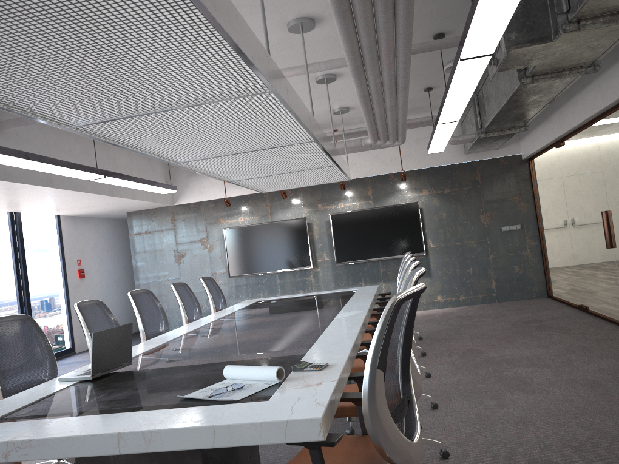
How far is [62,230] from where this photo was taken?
392 inches

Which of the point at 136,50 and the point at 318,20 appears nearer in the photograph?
the point at 136,50

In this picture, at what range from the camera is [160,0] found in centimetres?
193

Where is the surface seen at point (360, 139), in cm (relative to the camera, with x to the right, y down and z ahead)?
(76, -139, 811)

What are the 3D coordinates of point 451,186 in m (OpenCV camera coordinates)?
(2.53, -0.81, 9.62)

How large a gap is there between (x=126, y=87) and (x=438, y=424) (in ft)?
9.90

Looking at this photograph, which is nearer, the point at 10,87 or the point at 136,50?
the point at 136,50

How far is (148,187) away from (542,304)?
6298 mm

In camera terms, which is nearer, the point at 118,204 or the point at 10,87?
the point at 10,87

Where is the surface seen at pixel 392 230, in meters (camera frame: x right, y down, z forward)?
(1.50, -0.02, 9.66)

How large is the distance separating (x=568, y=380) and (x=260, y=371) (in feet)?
10.1

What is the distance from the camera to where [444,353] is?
6.04 meters

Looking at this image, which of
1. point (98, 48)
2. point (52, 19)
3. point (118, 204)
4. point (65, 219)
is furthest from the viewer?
point (65, 219)

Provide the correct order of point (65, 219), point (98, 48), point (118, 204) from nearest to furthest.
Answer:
point (98, 48)
point (118, 204)
point (65, 219)

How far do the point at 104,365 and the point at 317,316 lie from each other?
81.2 inches

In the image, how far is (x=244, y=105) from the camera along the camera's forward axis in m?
3.40

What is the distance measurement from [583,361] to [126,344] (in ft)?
13.3

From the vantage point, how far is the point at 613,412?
3.64 m

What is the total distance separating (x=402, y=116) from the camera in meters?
6.49

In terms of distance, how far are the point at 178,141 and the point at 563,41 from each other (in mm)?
3024

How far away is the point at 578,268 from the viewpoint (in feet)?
24.9

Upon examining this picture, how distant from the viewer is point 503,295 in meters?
9.45

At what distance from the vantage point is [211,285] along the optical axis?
7.34 meters
